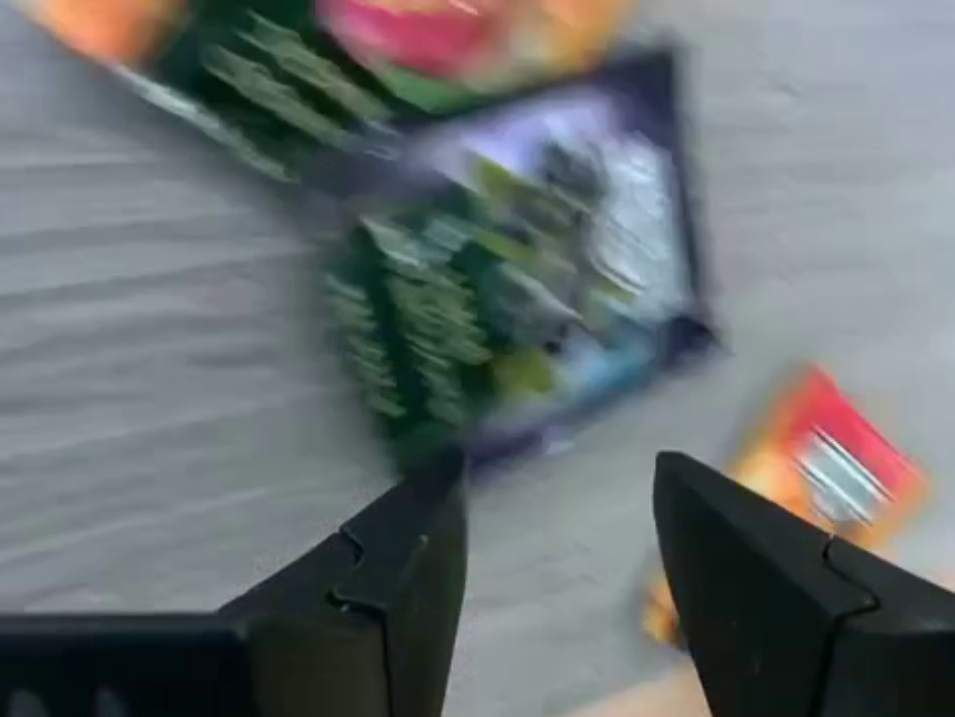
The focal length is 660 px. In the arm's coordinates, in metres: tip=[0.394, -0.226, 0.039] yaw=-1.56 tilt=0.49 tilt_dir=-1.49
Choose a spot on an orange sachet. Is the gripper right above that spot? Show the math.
Orange sachet: pixel (824, 476)
Where the gripper would land: (504, 430)
Offset right in the picture ≈ 0.097 m
Offset up in the picture ≈ -0.032 m
Picture right, in the arm's axes = (cos(yaw), sin(yaw)) = (cos(-1.56), sin(-1.56)) = (0.011, -1.000)
Picture up, in the arm's axes = (-sin(yaw), cos(yaw)) = (1.000, 0.011)
Move = offset right × picture right + offset up × picture up = 0.097 × (0.011, -1.000) + (-0.032) × (1.000, 0.011) = (-0.031, -0.097) m
Target = tip + move = (0.394, -0.226) + (-0.031, -0.097) = (0.363, -0.323) m
Distance to move = √((-0.031)² + (-0.097)²) = 0.102 m
Lined up (within 0.02 m)? 0.102 ≥ 0.02, so no
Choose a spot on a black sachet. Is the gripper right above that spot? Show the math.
Black sachet: pixel (512, 284)
Where the gripper would land: (504, 430)
Offset right in the picture ≈ 0.003 m
Offset up in the picture ≈ 0.029 m
Picture right, in the arm's axes = (cos(yaw), sin(yaw)) = (cos(-1.56), sin(-1.56)) = (0.011, -1.000)
Picture up, in the arm's axes = (-sin(yaw), cos(yaw)) = (1.000, 0.011)
Move = offset right × picture right + offset up × picture up = 0.003 × (0.011, -1.000) + 0.029 × (1.000, 0.011) = (0.029, -0.003) m
Target = tip + move = (0.394, -0.226) + (0.029, -0.003) = (0.423, -0.229) m
Distance to move = √(0.029² + (-0.003)²) = 0.029 m
Lined up (within 0.02 m)? 0.029 ≥ 0.02, so no
